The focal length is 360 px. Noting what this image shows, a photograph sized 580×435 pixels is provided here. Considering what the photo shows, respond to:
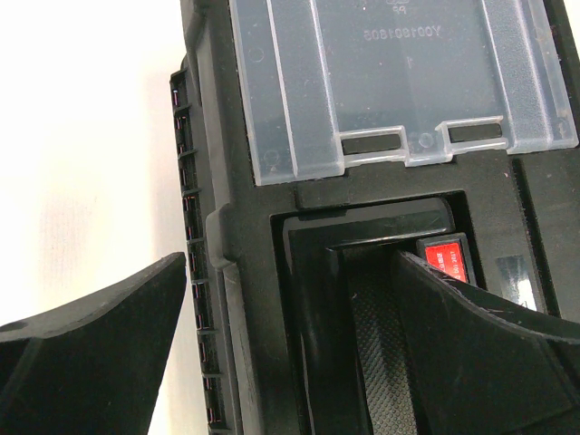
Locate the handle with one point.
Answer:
[328,335]

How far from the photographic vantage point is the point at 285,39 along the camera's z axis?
13.5 cm

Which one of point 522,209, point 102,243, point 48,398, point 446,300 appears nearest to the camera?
point 48,398

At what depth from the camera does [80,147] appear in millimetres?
312

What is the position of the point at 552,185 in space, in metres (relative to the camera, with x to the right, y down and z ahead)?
(0.107, -0.014, 0.145)

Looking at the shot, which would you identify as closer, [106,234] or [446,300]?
[446,300]

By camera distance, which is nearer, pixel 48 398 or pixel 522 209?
pixel 48 398

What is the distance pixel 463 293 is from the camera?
0.319 feet

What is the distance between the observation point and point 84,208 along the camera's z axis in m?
0.305

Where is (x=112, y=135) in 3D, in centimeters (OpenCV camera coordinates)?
(-16.2, -7.6, 31.6)

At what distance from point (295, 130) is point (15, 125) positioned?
1.008 feet

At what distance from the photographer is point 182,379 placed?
0.948ft

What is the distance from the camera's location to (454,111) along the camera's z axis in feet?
0.454

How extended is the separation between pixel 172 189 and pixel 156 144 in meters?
0.045

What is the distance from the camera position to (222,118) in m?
0.132

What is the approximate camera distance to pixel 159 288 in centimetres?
12.1

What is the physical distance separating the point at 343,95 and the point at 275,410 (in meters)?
0.115

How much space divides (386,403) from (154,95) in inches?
12.41
